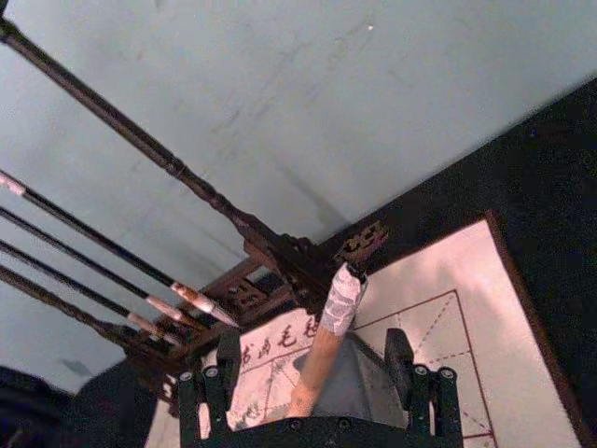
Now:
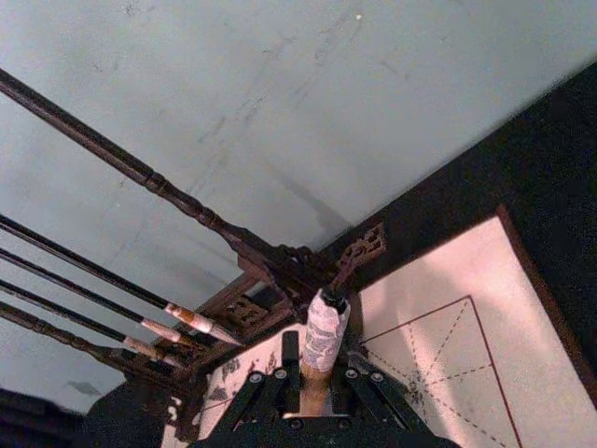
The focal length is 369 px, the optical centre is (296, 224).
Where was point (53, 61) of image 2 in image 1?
[82, 47]
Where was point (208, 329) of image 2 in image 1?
[210, 309]
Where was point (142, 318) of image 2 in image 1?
[147, 295]
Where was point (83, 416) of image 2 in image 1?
[72, 395]
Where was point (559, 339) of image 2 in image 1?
[530, 329]
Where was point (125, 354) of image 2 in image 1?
[126, 330]
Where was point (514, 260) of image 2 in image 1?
[497, 260]
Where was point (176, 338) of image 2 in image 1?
[178, 316]
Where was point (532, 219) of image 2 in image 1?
[516, 224]
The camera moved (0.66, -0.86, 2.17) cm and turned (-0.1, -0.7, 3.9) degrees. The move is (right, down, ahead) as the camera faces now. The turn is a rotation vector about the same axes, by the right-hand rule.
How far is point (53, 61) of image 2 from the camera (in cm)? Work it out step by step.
Match in image 1: (82, 47)
Lens distortion: small
Without the rotation = (82, 47) rotated by (0.1, 0.7, -3.9) degrees = (76, 62)
Shift in x = 76 − 53 = 23 px
Pixels from centre = 76 − 296 = -220 px
Depth = (focal length × move right − pixels from centre × move ahead) ÷ shift = (369 × 0.66 − (-220) × 2.17) ÷ 23 = (243.54 − (-477.4)) ÷ 23 = 720.94 ÷ 23 = 31.3 cm
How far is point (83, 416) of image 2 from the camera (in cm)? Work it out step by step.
Match in image 1: (72, 395)
Lens distortion: small
Without the rotation = (72, 395) rotated by (0.1, 0.7, -3.9) degrees = (90, 408)
Shift in y = 408 − 416 = -8 px, too small to triangulate
Depth ≈ 90.0 cm
